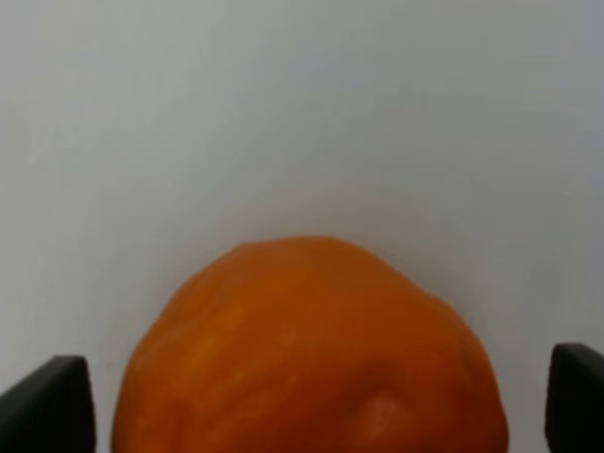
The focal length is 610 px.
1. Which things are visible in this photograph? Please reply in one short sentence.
A rounded orange object, a plain grey surface and two dark gripper tips are visible.
2. Quick one: depth of point (573, 14)? Give it in millimeters. Use a full sentence.
The estimated depth of point (573, 14) from the camera is 136 millimeters.
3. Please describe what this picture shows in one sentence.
The picture is a blurry close-up of a rounded orange object, resembling a fruit, in front of a plain grey surface, with dark gripper tips at the lower left and right edges.
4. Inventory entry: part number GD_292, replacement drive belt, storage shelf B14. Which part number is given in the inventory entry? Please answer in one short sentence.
The part number given is GD_292.
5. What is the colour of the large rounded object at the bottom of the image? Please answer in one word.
Orange.
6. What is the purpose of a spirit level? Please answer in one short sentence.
A spirit level is used to check whether a surface is horizontal or vertical.
